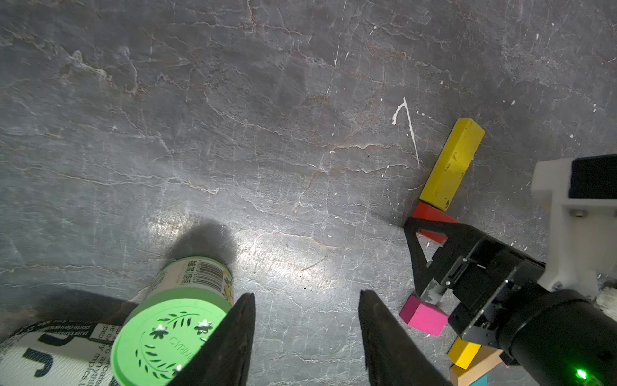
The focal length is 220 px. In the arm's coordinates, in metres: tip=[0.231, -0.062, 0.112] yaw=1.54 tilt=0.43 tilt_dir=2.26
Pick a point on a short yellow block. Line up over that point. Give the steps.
Short yellow block: at (463, 350)
Where the gripper would land: (270, 226)
Error right in the picture ≈ 0.254 m
Error up in the picture ≈ -0.197 m
Picture right, in the arm's axes = (cos(yaw), sin(yaw)) = (cos(1.54), sin(1.54)) = (0.031, 1.000)
Picture up, in the arm's axes = (-sin(yaw), cos(yaw)) = (-1.000, 0.031)
Move = error right × picture right + error up × picture up = 0.254 × (0.031, 1.000) + (-0.197) × (-1.000, 0.031) = (0.205, 0.248) m
Goal = tip + move = (0.231, -0.062) + (0.205, 0.248) = (0.436, 0.186) m
Length of the move = √(0.205² + 0.248²) = 0.322 m
Lined up already (within 0.02 m)? 0.322 ≥ 0.02, so no
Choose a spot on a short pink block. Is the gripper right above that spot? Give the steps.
Short pink block: at (423, 315)
Where the gripper would land: (270, 226)
Error right in the picture ≈ 0.169 m
Error up in the picture ≈ -0.119 m
Picture right, in the arm's axes = (cos(yaw), sin(yaw)) = (cos(1.54), sin(1.54)) = (0.031, 1.000)
Picture up, in the arm's axes = (-sin(yaw), cos(yaw)) = (-1.000, 0.031)
Move = error right × picture right + error up × picture up = 0.169 × (0.031, 1.000) + (-0.119) × (-1.000, 0.031) = (0.124, 0.165) m
Goal = tip + move = (0.231, -0.062) + (0.124, 0.165) = (0.355, 0.103) m
Length of the move = √(0.124² + 0.165²) = 0.206 m
Lined up (within 0.02 m)? 0.206 ≥ 0.02, so no
